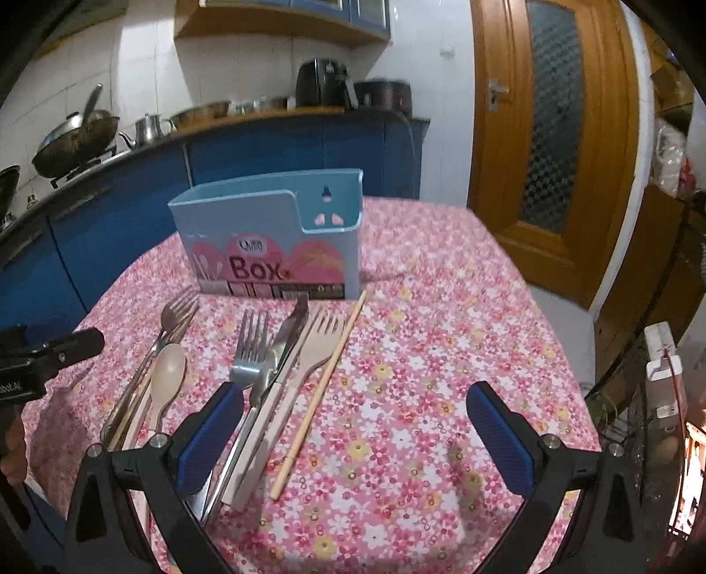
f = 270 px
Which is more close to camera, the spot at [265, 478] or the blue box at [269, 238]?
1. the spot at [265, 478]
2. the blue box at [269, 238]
1.
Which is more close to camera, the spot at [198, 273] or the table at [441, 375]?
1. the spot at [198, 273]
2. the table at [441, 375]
2.
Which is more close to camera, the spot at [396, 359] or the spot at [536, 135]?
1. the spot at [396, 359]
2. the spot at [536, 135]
1.
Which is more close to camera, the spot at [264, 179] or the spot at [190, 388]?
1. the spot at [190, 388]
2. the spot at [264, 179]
1.
